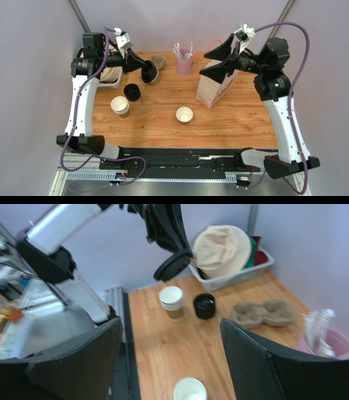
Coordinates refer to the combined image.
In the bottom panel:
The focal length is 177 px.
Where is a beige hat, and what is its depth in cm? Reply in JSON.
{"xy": [221, 247], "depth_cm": 72.8}
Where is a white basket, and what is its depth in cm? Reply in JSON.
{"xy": [241, 275], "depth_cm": 78.1}
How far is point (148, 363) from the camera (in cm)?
64.5
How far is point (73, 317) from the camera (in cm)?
86.9
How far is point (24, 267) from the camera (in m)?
0.437
